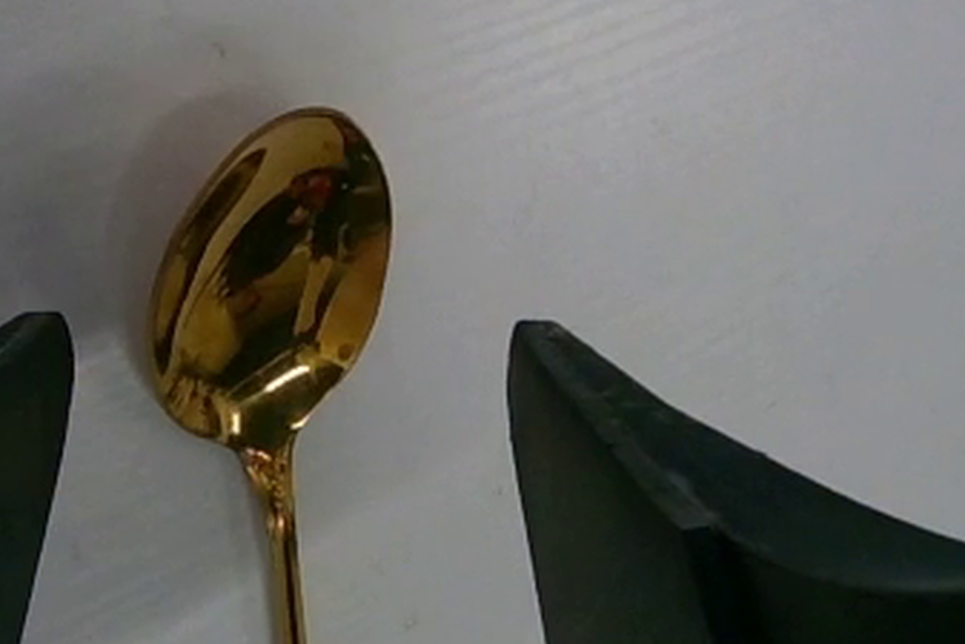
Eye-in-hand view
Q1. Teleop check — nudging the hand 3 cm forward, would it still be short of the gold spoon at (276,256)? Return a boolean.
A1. false

